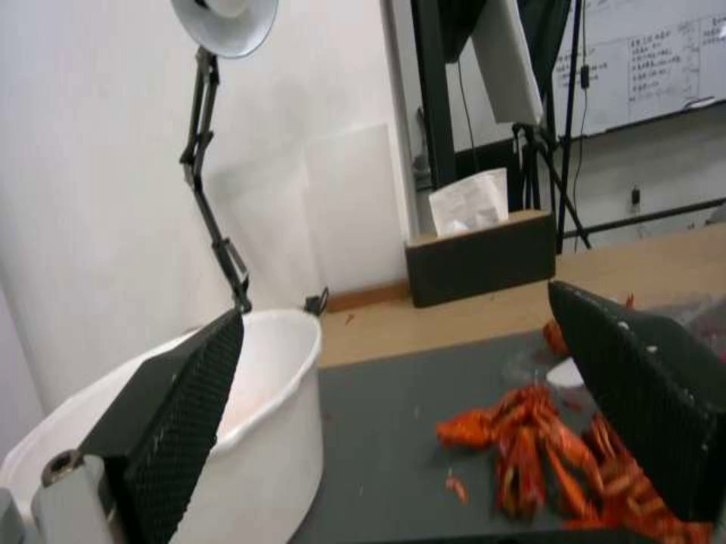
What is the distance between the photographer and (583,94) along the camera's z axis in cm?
206.3

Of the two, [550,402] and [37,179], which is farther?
[37,179]

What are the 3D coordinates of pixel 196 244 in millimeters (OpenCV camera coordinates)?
(-300, -43, 665)

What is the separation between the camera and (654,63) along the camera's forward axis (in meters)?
1.974

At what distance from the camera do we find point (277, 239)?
63.3cm

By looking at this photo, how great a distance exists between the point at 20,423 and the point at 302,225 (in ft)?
2.457

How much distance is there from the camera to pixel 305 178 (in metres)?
0.613

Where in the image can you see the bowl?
[280, 423]

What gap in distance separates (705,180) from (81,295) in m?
3.067

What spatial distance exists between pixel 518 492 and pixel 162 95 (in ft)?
2.208

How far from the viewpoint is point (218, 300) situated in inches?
26.76

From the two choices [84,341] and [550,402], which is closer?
[550,402]

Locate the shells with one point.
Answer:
(525, 457)

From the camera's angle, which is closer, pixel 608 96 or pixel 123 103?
pixel 123 103

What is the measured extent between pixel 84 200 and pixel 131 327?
0.198 meters

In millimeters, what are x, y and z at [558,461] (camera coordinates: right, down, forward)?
(149, 106, 276)

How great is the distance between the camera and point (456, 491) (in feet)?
0.943

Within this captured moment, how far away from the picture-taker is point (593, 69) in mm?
2023

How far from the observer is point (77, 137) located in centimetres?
66.1
